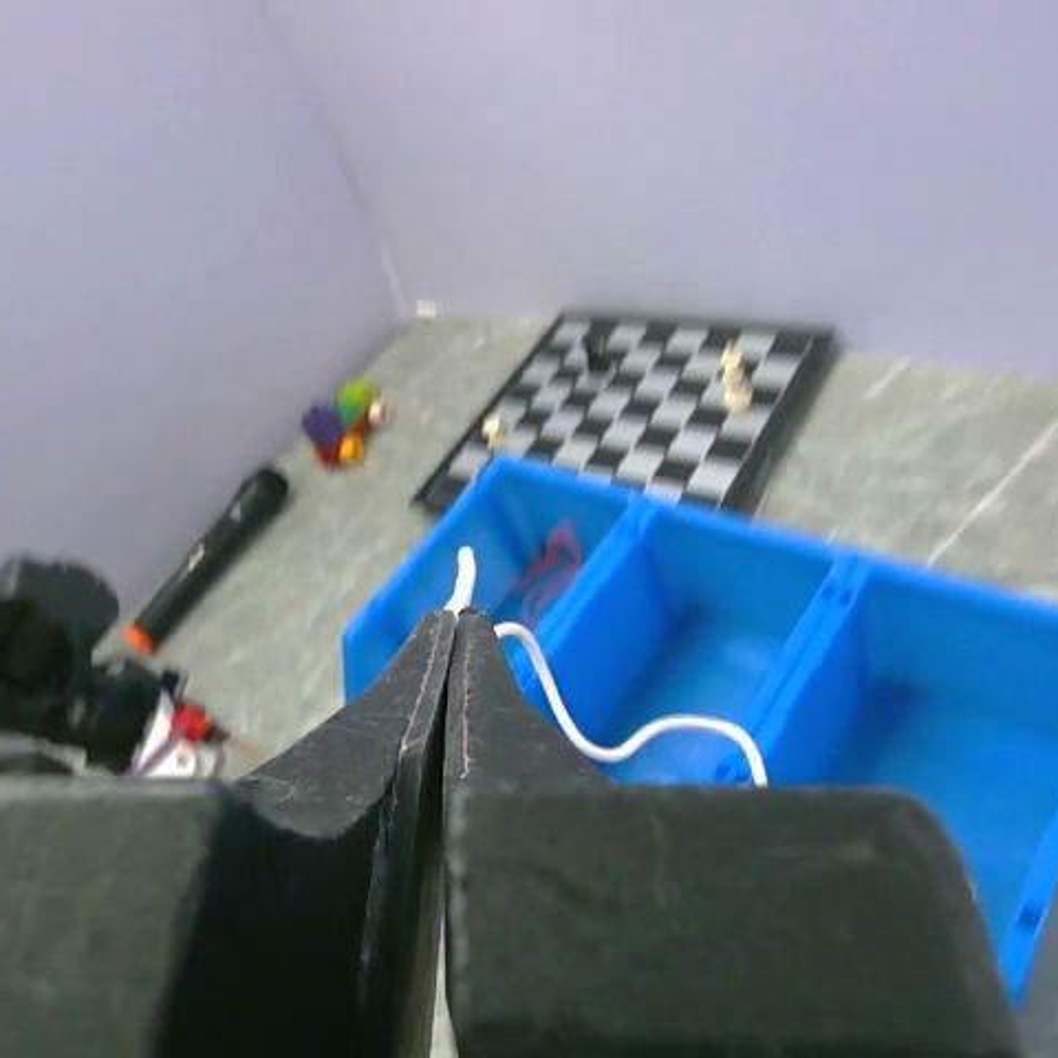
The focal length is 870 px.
Operator: The small colourful toy seen at [340, 424] and the blue bin seen at [977, 699]: which one is nearer to the camera?
Robot: the blue bin
Operator: Does a 40 mm opening suffice to grasp the small colourful toy seen at [340, 424] across its width? (Y/N)
Robot: N
Operator: What size is the small colourful toy seen at [340, 424] along its longest edge?
Robot: around 98 mm
